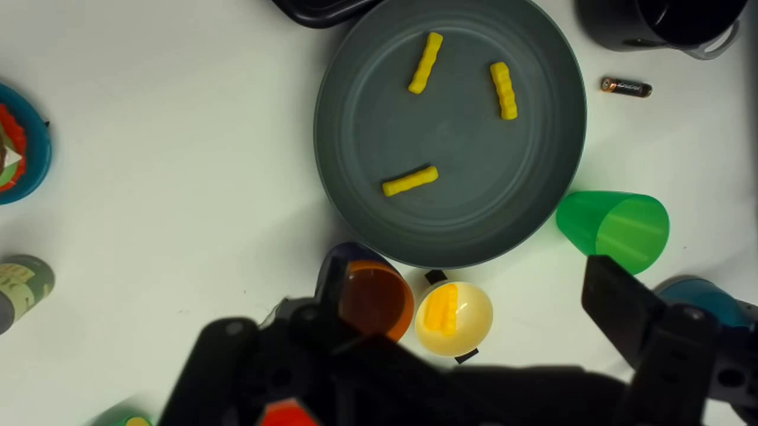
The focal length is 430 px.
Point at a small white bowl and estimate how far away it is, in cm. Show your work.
Pixel: (474, 316)
Opposite edges: (439, 355), (464, 282)
Size in the image = √((464 - 439)² + (355 - 282)²) = 77 px
Actual size ≈ 8.0 cm
Distance = focal length · actual size / size in the image = 430 · 8.0 / 77 = 44.7 cm
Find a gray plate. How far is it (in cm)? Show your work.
Pixel: (456, 139)
Opposite edges: (313, 134), (585, 134)
Size in the image = 585 - 313 = 272 px
Actual size ≈ 25.1 cm
Distance = focal length · actual size / size in the image = 430 · 25.1 / 272 = 39.7 cm
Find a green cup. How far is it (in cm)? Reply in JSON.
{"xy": [630, 231], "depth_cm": 43.1}
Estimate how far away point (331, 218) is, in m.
0.413
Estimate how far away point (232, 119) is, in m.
0.372
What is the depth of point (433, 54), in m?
0.378
